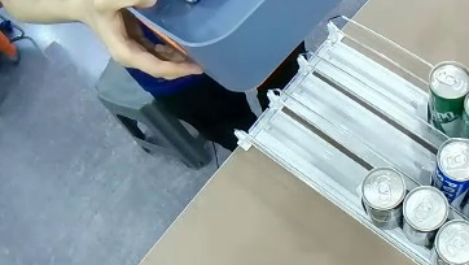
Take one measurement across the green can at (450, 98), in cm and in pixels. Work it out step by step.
Actual size: about 4.1 cm
Edge pixels: (430, 93), (463, 102)
Size in the image = sqrt((463 - 430)^2 + (102 - 93)^2) = 34 px
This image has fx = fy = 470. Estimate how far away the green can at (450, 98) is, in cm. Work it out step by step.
Depth = focal length * actual size / size in the image = 470 * 4.1 / 34 = 56.7 cm
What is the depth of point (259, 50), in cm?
45.4
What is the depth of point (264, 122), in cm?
70.7
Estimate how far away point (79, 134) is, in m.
1.876
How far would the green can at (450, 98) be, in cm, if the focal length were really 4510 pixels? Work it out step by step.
Depth = focal length * actual size / size in the image = 4510 * 4.1 / 34 = 543.9 cm
